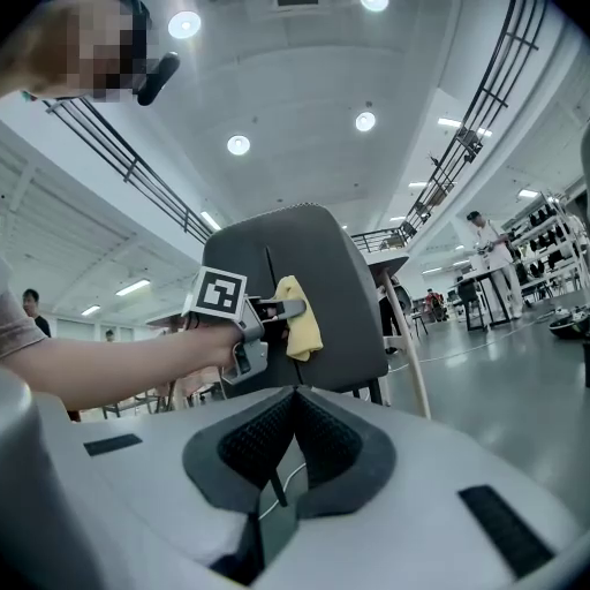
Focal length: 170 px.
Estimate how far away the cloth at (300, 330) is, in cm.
34.6
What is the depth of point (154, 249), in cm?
282.1
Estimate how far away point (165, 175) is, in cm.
306.7
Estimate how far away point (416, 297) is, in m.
6.687
